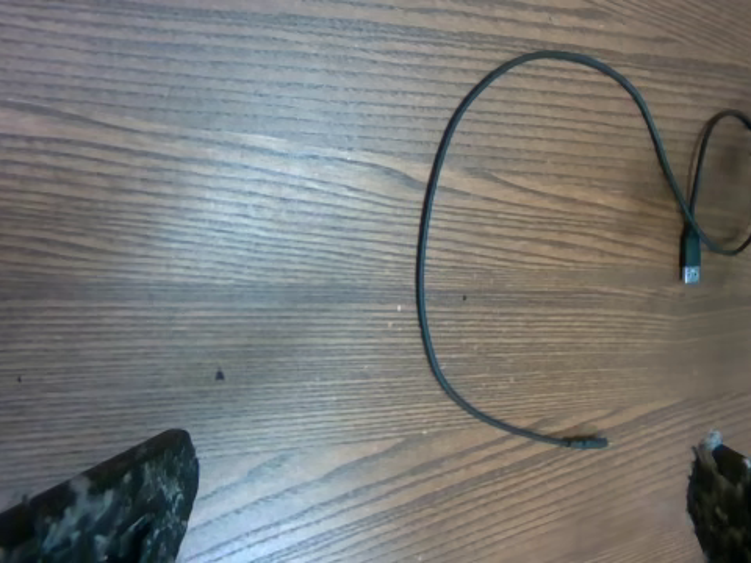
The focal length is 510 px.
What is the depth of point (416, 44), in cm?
28.4
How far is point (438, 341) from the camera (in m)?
0.311
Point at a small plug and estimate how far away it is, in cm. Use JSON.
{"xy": [689, 240], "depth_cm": 40.6}
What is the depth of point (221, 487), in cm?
25.8
